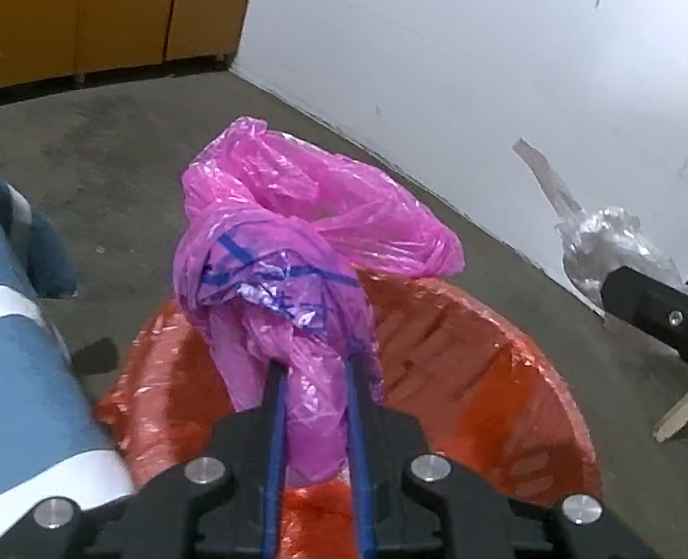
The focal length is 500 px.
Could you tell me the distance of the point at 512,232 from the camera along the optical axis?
147.3cm

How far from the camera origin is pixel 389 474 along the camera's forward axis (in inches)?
3.15

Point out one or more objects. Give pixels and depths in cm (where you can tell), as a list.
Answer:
- clear bag (610,253)
- crumpled pink plastic bag (288,253): 12.0 cm
- red-lined trash bin (521,390): 34.0 cm

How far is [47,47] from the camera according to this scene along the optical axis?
1.318 m

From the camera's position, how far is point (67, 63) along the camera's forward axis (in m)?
1.420

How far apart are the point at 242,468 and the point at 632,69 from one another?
1.370 metres

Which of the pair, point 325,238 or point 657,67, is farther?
point 657,67

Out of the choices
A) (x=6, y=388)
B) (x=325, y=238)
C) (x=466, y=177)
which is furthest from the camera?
(x=466, y=177)

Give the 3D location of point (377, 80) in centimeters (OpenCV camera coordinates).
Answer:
(12.1, -67.8, 159.0)

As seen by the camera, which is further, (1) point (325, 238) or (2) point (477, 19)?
(2) point (477, 19)

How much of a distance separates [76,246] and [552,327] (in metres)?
1.196

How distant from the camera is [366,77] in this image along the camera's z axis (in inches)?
63.47

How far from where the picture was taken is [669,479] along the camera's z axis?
91.8cm

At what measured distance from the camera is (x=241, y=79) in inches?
77.84

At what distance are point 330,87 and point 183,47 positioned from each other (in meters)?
0.633

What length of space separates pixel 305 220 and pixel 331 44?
1729mm

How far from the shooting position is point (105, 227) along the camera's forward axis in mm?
1058

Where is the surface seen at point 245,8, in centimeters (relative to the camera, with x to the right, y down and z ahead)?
(-40.6, -114.5, 184.0)
